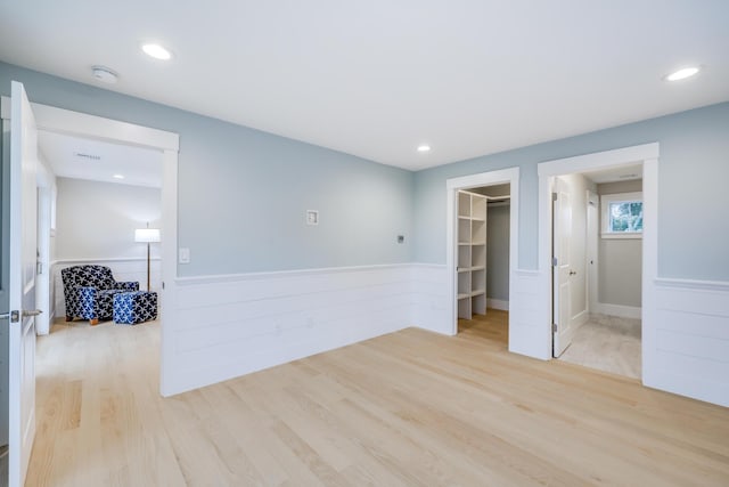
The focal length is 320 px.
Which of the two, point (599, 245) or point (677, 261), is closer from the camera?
point (677, 261)

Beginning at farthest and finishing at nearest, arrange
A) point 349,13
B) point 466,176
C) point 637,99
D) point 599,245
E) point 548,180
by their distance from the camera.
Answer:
point 599,245 → point 466,176 → point 548,180 → point 637,99 → point 349,13

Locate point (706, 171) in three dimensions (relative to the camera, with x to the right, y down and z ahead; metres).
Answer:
(2.86, -0.60, 2.68)

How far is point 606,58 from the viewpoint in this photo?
6.53 ft

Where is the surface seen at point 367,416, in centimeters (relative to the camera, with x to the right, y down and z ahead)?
(2, 130, 241)

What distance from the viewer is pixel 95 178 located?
19.2 feet

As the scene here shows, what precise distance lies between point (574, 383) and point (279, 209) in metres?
3.34

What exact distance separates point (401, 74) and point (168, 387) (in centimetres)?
308

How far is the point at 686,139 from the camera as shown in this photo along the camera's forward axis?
275 centimetres

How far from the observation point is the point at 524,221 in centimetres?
375

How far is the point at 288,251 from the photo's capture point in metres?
3.51

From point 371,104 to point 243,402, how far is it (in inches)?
105

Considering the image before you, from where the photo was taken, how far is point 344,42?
1.85m

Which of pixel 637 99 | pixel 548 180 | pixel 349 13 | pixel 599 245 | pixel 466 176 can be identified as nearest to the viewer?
pixel 349 13

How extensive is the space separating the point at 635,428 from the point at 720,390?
104cm

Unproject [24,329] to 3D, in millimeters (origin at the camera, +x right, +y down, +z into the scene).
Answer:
(-1876, 471, 1770)

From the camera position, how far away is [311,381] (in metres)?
3.00

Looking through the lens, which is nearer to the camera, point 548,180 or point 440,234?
point 548,180

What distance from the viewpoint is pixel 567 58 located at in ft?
6.55

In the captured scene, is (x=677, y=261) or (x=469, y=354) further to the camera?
(x=469, y=354)

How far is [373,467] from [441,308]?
2947mm

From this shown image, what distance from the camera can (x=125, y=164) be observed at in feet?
15.9

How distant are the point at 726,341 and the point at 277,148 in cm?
432
